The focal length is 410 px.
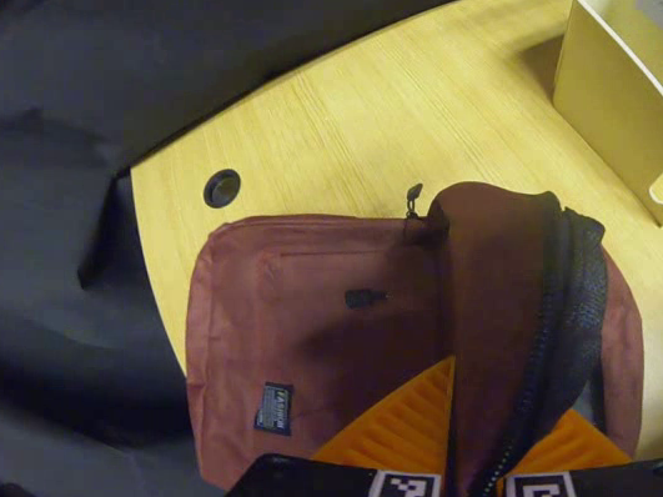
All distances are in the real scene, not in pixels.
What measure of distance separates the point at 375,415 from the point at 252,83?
518 mm

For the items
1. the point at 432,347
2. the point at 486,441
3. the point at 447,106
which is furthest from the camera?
the point at 447,106

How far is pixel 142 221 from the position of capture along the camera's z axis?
55.0 cm

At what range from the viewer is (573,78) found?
1.069 ft

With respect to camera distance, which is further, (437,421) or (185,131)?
(185,131)

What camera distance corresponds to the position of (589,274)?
0.338 feet

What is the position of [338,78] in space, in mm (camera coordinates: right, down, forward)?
(-2, -260, 503)

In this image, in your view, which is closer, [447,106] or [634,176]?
[634,176]

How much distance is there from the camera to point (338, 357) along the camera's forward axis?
0.318 metres

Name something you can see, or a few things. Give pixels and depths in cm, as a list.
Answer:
- maroon schoolbag (326, 325): 33.0 cm
- wooden table (438, 100): 44.9 cm
- cream bookshelf (632, 94): 24.9 cm

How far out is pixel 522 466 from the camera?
7.8cm

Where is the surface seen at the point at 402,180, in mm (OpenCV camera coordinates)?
(78, -86, 436)

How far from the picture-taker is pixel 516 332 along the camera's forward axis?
0.109 m

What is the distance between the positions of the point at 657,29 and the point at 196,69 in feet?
1.696

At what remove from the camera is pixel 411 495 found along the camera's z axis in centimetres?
6.9

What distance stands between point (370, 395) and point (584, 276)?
0.235m

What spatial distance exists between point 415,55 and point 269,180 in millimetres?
272

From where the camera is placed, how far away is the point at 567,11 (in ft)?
1.401
